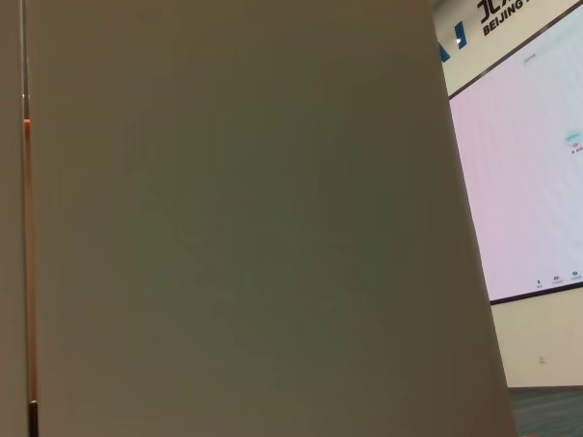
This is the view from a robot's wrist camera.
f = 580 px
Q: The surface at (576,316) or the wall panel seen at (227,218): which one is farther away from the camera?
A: surface at (576,316)
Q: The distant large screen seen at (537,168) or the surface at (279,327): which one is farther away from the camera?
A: distant large screen seen at (537,168)
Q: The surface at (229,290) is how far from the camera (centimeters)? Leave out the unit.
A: 44.8
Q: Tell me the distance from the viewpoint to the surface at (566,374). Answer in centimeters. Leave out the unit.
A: 322.9
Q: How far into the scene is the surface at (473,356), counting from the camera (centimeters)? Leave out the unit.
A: 51.5
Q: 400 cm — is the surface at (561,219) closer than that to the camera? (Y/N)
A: Y.
